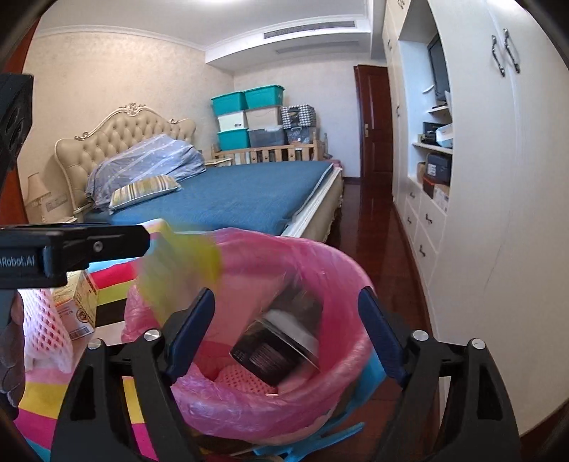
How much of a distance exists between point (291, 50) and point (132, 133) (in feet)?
9.21

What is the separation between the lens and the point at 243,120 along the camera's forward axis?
3062 millimetres

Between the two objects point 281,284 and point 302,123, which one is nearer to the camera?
point 281,284

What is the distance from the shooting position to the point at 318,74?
3.06 m

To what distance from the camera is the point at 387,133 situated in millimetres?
3018

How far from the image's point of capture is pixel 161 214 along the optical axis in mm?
951

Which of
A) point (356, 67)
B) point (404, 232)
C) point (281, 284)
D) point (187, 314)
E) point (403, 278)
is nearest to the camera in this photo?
point (187, 314)

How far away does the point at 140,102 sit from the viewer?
6.109ft

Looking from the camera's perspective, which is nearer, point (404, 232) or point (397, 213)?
point (404, 232)

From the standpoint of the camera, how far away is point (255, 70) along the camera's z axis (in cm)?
332.2

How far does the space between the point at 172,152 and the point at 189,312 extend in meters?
2.23

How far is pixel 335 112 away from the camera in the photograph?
331.7 centimetres

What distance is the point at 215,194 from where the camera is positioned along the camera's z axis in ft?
3.84

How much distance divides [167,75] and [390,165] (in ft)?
12.23

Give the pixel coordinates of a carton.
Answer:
(76, 302)

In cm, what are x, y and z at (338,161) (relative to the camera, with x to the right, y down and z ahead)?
(85.8, -121.1, 343.8)

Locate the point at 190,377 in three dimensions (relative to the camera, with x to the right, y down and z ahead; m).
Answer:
(-0.058, 0.086, 0.103)

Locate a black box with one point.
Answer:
(281,345)

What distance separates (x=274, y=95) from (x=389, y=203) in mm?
2242
